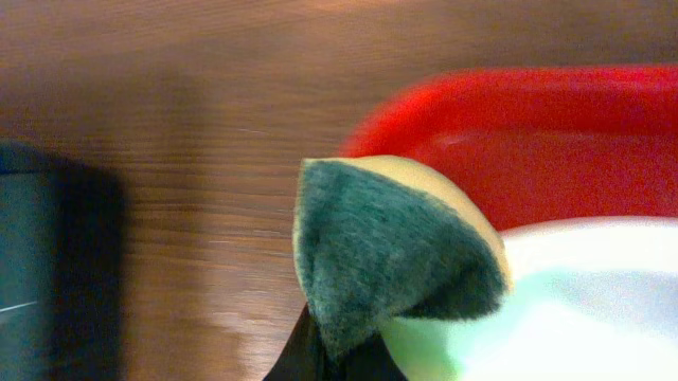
Tell me if the point at x=181, y=264 is nearer to the camera than 100 mm. True or false? -> False.
I'd like to know which is nearer the camera: the point at x=214, y=196 or the point at x=635, y=354. -> The point at x=635, y=354.
Camera distance of the point at x=656, y=265? -> 100 mm.
